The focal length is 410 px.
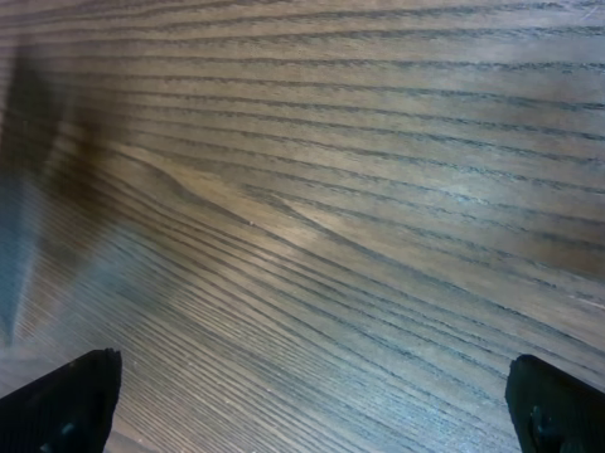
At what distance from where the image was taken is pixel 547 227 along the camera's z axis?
11.7 cm

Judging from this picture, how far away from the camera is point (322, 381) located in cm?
16.8

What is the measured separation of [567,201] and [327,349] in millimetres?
100

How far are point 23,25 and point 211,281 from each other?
17.8cm

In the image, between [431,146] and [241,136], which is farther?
[241,136]

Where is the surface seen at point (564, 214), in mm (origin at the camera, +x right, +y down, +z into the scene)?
(75, -3, 115)

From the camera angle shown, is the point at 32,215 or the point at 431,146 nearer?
the point at 431,146

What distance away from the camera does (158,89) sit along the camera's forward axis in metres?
0.183

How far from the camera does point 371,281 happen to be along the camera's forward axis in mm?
149

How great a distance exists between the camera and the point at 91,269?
233 mm

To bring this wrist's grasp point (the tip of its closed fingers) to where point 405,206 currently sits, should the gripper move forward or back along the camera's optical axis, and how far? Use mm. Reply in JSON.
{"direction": "forward", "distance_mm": 42}

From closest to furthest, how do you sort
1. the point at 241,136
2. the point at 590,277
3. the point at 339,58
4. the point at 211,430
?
the point at 590,277
the point at 339,58
the point at 241,136
the point at 211,430

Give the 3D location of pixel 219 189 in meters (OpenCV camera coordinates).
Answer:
(-0.035, -0.016, 0.176)

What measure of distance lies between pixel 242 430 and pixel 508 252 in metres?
0.148

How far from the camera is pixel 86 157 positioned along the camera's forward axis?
217 mm

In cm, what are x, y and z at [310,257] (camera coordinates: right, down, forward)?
(0.3, 1.2, 16.0)

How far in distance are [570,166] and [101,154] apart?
8.06 inches

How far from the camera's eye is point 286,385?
0.177 m

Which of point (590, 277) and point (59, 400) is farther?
point (590, 277)

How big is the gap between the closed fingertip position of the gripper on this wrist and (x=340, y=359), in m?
0.070

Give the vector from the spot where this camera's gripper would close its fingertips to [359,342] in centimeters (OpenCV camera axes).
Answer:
(2.0, 1.0, 6.1)

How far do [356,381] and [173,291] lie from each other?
3.90 inches

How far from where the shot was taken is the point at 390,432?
156mm

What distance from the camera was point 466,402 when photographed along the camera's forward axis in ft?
0.456

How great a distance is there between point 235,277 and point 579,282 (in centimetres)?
12.8

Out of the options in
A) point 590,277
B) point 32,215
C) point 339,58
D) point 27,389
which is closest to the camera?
point 27,389

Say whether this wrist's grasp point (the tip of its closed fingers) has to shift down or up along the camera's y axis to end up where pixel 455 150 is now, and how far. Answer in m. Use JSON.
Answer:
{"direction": "up", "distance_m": 0.058}
